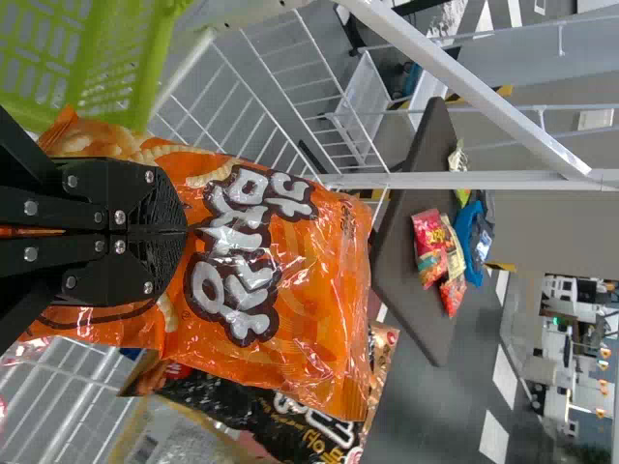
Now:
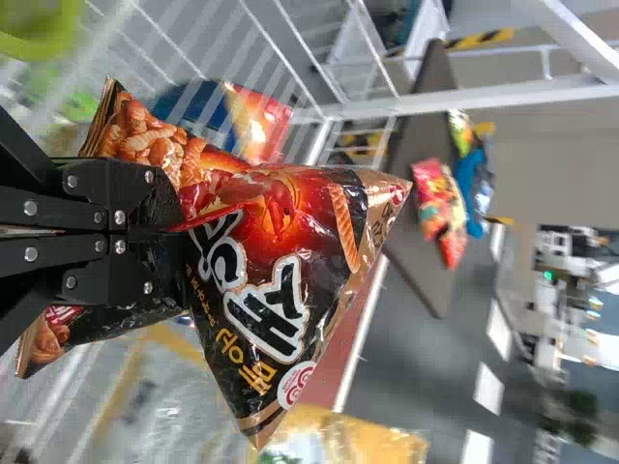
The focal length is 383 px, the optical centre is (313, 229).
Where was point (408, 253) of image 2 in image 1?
[407, 302]
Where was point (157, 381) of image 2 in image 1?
[158, 438]
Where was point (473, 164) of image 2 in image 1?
[472, 214]
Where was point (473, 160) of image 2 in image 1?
[472, 211]
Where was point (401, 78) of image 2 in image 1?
[405, 128]
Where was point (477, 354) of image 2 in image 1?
[482, 402]
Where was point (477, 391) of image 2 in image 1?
[482, 441]
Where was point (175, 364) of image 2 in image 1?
[175, 423]
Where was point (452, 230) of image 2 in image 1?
[450, 278]
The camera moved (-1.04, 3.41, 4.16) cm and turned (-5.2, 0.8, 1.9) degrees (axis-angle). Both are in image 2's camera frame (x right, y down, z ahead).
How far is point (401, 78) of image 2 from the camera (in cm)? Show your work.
In image 1: (405, 128)
Lens distortion: small
With the camera's turn undone = (405, 128) rotated by (5.2, -0.8, -1.9) degrees = (398, 87)
Disparity in y = 87 - 78 = 9 px, too small to triangulate
Estimated depth ~ 180.5 cm
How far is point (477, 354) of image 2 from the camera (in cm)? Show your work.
In image 1: (482, 402)
Lens distortion: small
With the camera's turn undone = (482, 402) rotated by (5.2, -0.8, -1.9) degrees = (475, 356)
Disparity in x = 475 - 477 = -2 px, too small to triangulate
Estimated depth ~ 494.4 cm
